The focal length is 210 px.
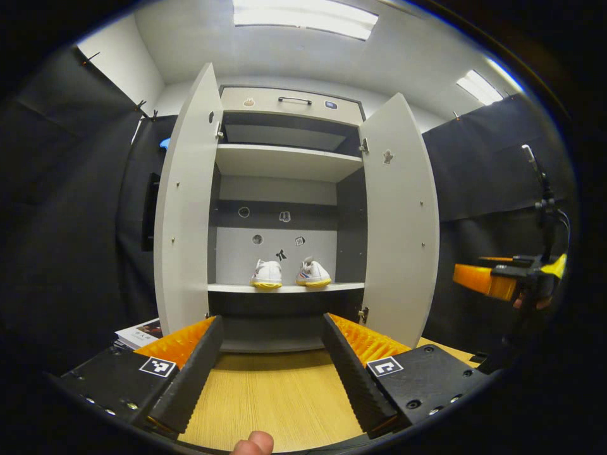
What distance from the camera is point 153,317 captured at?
705mm

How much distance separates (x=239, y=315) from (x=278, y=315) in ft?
0.47

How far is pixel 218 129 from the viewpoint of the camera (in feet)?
1.60

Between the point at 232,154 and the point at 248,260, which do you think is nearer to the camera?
the point at 232,154

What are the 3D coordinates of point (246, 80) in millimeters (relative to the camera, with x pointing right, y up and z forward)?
(-507, 1695, 1458)

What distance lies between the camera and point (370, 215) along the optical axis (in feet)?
1.82

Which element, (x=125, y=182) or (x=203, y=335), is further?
(x=125, y=182)

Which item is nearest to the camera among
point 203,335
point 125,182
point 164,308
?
point 203,335

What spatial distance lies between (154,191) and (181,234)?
0.306ft

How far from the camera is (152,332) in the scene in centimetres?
43.9

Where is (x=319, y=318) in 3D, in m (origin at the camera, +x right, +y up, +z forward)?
(0.068, -0.377, 0.675)

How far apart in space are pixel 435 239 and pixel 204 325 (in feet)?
1.21

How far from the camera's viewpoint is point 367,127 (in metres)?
0.55

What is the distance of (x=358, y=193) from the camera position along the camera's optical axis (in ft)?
2.10

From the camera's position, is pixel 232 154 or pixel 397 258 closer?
pixel 397 258

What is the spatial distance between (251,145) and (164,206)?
1.288ft

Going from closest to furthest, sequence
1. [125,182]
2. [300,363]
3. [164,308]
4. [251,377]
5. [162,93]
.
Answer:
1. [164,308]
2. [251,377]
3. [300,363]
4. [125,182]
5. [162,93]

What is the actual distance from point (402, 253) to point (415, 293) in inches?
4.18

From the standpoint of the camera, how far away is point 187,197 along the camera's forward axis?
0.31 metres

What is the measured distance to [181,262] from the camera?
0.28 meters

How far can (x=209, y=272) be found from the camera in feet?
1.82

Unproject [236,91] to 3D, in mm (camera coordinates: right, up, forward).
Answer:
(-212, 537, 520)

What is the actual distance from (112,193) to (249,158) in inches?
28.25
